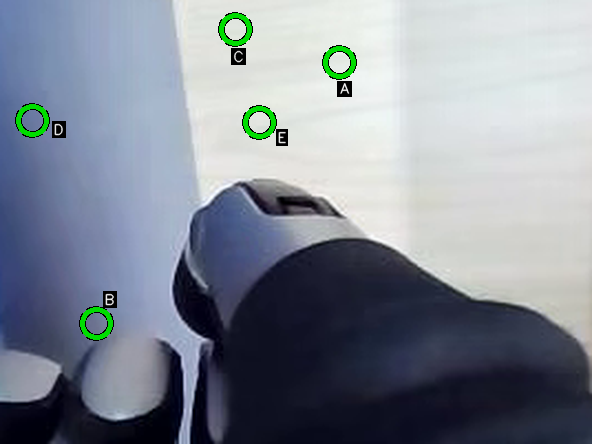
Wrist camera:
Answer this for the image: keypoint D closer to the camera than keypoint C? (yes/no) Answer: yes
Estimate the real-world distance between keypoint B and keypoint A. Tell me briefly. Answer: The distance is about 19.7 centimeters.
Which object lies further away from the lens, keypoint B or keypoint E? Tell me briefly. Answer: It would be keypoint E.
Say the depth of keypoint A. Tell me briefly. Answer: That's 31.3 centimeters.
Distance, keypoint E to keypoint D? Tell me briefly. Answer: My estimate is 18.8 centimeters.
